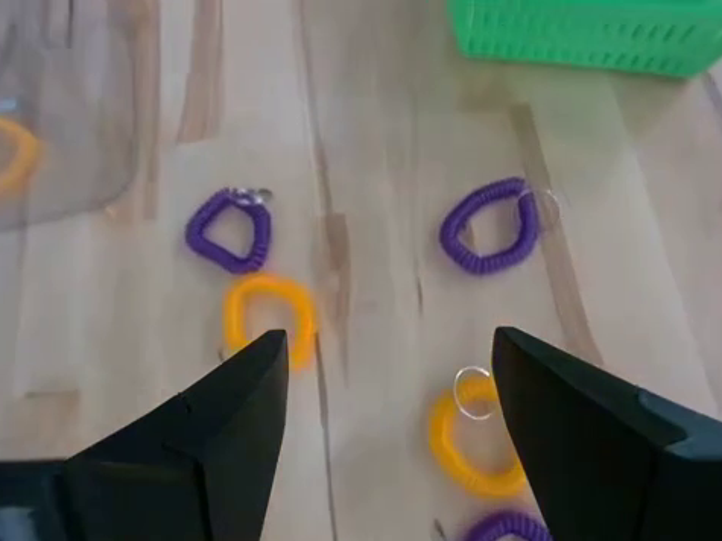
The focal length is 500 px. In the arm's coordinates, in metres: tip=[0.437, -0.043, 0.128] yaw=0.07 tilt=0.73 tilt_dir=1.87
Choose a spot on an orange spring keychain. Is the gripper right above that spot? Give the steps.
Orange spring keychain: at (475, 388)
Going straight down, the gripper lands at: (434, 403)
Error right in the picture: about 0.020 m
Error up in the picture: about 0.007 m
Picture right, in the arm's axes = (cos(yaw), sin(yaw)) = (cos(0.07), sin(0.07)) = (0.998, 0.070)
Picture up, in the arm's axes = (-sin(yaw), cos(yaw)) = (-0.070, 0.998)
Move = error right * picture right + error up * picture up = 0.020 * (0.998, 0.070) + 0.007 * (-0.070, 0.998) = (0.019, 0.008) m
Target = tip + move = (0.437, -0.043) + (0.019, 0.008) = (0.456, -0.035) m
Length of the move = sqrt(0.019^2 + 0.008^2) = 0.021 m
Lined up (within 0.02 m)? 0.021 >= 0.02, so no
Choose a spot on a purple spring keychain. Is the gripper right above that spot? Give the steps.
Purple spring keychain: at (505, 189)
Going straight down, the gripper lands at: (434, 403)
Error right in the picture: about 0.043 m
Error up in the picture: about 0.106 m
Picture right, in the arm's axes = (cos(yaw), sin(yaw)) = (cos(0.07), sin(0.07)) = (0.998, 0.070)
Picture up, in the arm's axes = (-sin(yaw), cos(yaw)) = (-0.070, 0.998)
Move = error right * picture right + error up * picture up = 0.043 * (0.998, 0.070) + 0.106 * (-0.070, 0.998) = (0.035, 0.109) m
Target = tip + move = (0.437, -0.043) + (0.035, 0.109) = (0.472, 0.066) m
Length of the move = sqrt(0.035^2 + 0.109^2) = 0.114 m
Lined up (within 0.02 m)? 0.114 >= 0.02, so no
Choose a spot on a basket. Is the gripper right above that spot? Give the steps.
Basket: at (654, 37)
Going straight down, the gripper lands at: (434, 403)
Error right in the picture: about 0.116 m
Error up in the picture: about 0.164 m
Picture right, in the arm's axes = (cos(yaw), sin(yaw)) = (cos(0.07), sin(0.07)) = (0.998, 0.070)
Picture up, in the arm's axes = (-sin(yaw), cos(yaw)) = (-0.070, 0.998)
Move = error right * picture right + error up * picture up = 0.116 * (0.998, 0.070) + 0.164 * (-0.070, 0.998) = (0.104, 0.172) m
Target = tip + move = (0.437, -0.043) + (0.104, 0.172) = (0.541, 0.129) m
Length of the move = sqrt(0.104^2 + 0.172^2) = 0.201 m
Lined up (within 0.02 m)? 0.201 >= 0.02, so no
